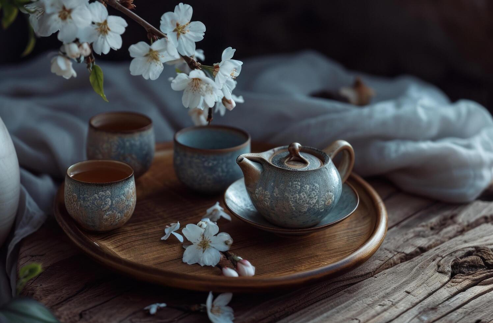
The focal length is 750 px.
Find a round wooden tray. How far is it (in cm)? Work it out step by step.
Position in the image: (249, 241)
Opposite edges: (61, 226), (377, 246)
Span in pixels = sqrt((377 - 61)^2 + (246 - 226)^2) = 317 px
Real span ≈ 31.0 cm
Distance = focal length * real span / span in pixels = 750 * 31.0 / 317 = 73.3 cm
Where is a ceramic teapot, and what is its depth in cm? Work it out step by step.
Position in the image: (296, 182)
Opposite edges: (247, 191), (350, 171)
Span in pixels = sqrt((350 - 247)^2 + (191 - 171)^2) = 105 px
Real span ≈ 10.1 cm
Distance = focal length * real span / span in pixels = 750 * 10.1 / 105 = 72.1 cm
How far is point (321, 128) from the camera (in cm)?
95.4
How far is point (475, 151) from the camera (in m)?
0.905
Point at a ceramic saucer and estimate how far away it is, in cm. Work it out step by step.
Position in the image: (258, 221)
Opposite edges: (226, 207), (355, 210)
Span in pixels = sqrt((355 - 226)^2 + (210 - 207)^2) = 129 px
Real span ≈ 13.2 cm
Distance = focal length * real span / span in pixels = 750 * 13.2 / 129 = 76.7 cm
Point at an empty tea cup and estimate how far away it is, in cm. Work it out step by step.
Position in the image: (208, 156)
Opposite edges: (175, 171), (249, 138)
Span in pixels = sqrt((249 - 175)^2 + (171 - 138)^2) = 81 px
Real span ≈ 8.8 cm
Distance = focal length * real span / span in pixels = 750 * 8.8 / 81 = 81.5 cm
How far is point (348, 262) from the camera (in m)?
0.698
